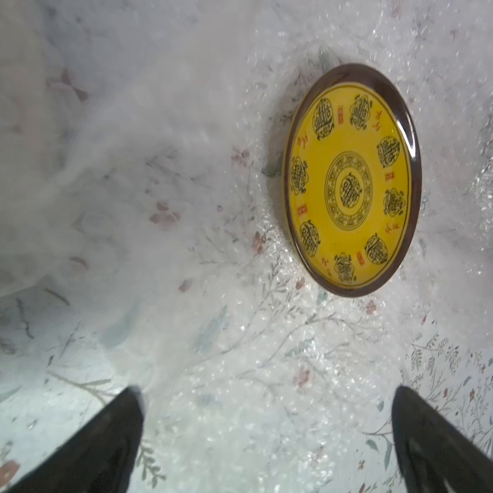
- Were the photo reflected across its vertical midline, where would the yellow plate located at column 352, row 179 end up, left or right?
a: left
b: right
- a
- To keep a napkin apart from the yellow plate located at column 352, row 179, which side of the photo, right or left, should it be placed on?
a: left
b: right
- a
